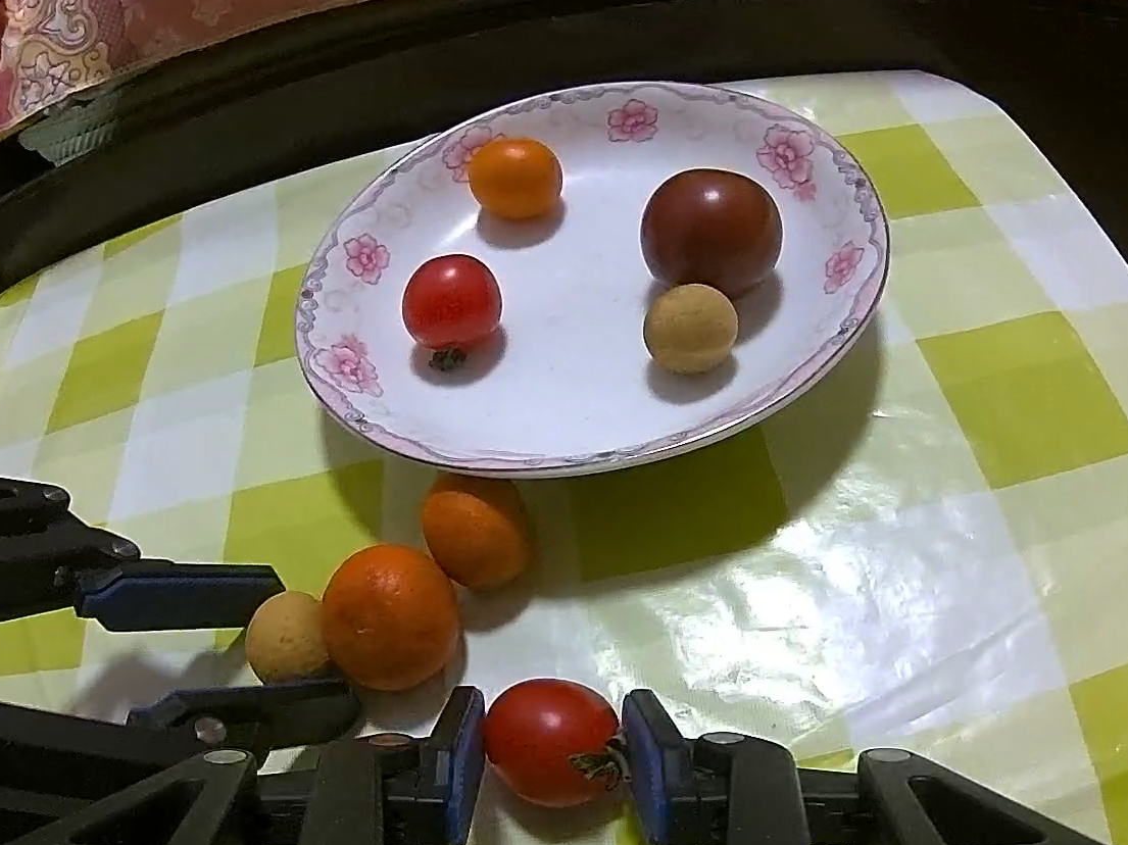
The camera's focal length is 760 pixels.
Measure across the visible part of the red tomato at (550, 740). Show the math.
Actual size: about 2.6 cm
Edge pixels: (550, 678), (552, 808)
Size in the image = sqrt((552 - 550)^2 + (808 - 678)^2) = 130 px
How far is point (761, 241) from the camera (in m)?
0.192
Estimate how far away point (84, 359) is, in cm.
28.9
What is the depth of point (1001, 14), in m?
0.238
